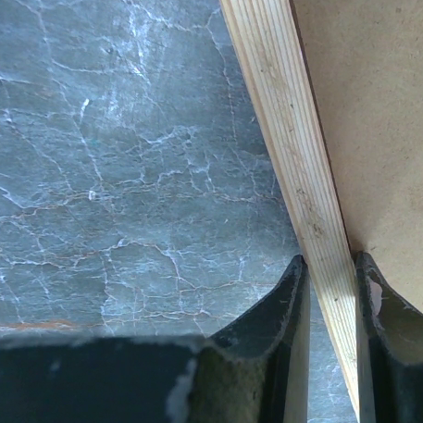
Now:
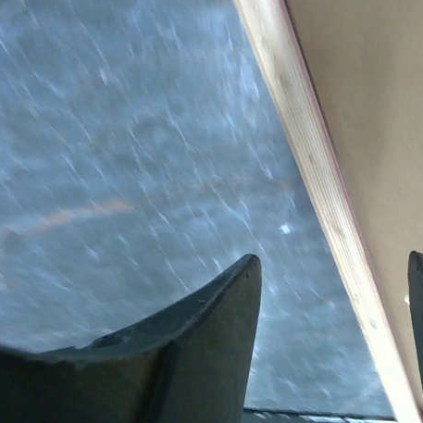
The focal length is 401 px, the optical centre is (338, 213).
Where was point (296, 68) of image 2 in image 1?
[338, 232]
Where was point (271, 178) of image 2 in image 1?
hidden
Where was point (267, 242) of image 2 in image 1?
hidden
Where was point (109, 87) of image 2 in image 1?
[95, 208]
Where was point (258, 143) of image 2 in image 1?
[266, 287]
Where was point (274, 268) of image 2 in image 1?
hidden
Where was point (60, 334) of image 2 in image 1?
out of view
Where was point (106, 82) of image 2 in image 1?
[92, 199]
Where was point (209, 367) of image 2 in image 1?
on the gripper
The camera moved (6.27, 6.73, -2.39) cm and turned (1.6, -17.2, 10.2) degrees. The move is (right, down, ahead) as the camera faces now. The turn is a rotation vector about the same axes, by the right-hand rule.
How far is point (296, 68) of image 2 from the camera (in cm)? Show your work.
Match in image 1: (338, 232)
Lens distortion: small
Corrected for the turn = (338, 232) rotated by (-1.6, 17.2, -10.2) degrees = (466, 233)
Parallax in x = 466 - 296 = 170 px
Pixels from centre = 466 - 338 = 128 px
Depth = (focal length × move right - pixels from centre × move ahead) / parallax = (401 × 6.27 - 128 × (-2.39)) / 170 = (2514.27 - (-305.92)) / 170 = 2820.19 / 170 = 16.6 cm
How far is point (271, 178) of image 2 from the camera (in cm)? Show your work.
Match in image 1: hidden, so can't triangulate
Depth by eye ≈ 19.5 cm
